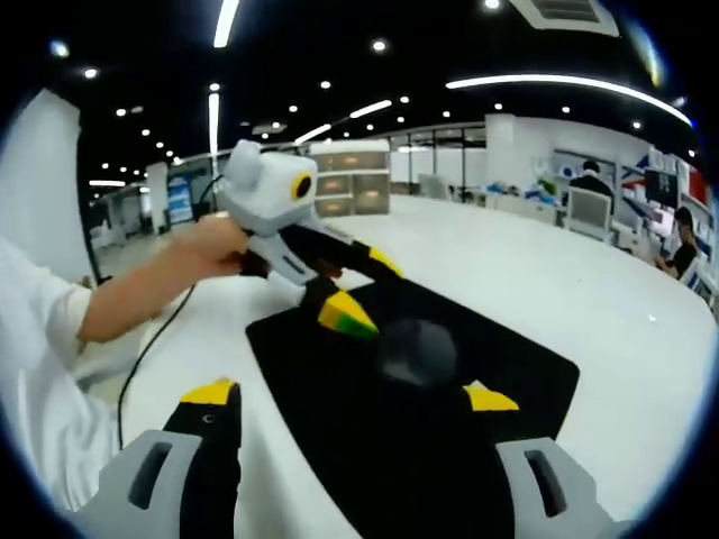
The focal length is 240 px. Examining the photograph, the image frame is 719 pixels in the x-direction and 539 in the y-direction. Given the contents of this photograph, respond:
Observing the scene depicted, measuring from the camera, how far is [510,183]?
3.90m

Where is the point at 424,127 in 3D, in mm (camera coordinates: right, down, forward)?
(1817, -3918, 5094)

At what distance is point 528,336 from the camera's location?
0.18 metres

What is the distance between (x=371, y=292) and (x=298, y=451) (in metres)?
0.20

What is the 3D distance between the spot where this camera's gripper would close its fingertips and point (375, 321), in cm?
9.6

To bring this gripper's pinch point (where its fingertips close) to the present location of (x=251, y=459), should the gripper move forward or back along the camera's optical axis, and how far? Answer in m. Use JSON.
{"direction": "back", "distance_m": 0.030}

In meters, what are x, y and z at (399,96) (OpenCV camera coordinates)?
(0.942, -3.794, 3.821)

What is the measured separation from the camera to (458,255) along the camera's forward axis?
0.38 metres

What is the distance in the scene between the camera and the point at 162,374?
5.89 inches

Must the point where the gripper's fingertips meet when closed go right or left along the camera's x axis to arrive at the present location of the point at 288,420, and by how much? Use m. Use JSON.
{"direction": "left", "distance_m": 0.053}

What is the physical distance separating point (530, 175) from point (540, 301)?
5113 millimetres

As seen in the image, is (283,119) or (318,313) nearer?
(318,313)

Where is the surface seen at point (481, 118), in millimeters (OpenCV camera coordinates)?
(2858, -3591, 3881)

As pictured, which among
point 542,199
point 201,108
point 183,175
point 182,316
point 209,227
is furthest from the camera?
point 183,175

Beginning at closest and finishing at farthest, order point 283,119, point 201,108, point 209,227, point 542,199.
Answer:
point 209,227, point 542,199, point 201,108, point 283,119

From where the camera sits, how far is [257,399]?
0.465ft

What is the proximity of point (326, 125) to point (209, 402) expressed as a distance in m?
6.92

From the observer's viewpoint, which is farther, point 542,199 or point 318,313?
point 542,199

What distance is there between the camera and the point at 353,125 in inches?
227.59

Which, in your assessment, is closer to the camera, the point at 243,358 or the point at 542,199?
the point at 243,358

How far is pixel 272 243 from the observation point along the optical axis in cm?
19.5

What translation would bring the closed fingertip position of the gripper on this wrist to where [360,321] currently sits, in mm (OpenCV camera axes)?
(-7, -23, 49)

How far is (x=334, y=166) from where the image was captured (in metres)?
0.62

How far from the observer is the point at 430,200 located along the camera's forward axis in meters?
1.08

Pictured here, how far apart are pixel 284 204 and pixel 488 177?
5475mm

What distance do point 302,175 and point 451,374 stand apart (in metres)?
0.18

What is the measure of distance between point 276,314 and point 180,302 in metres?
0.17
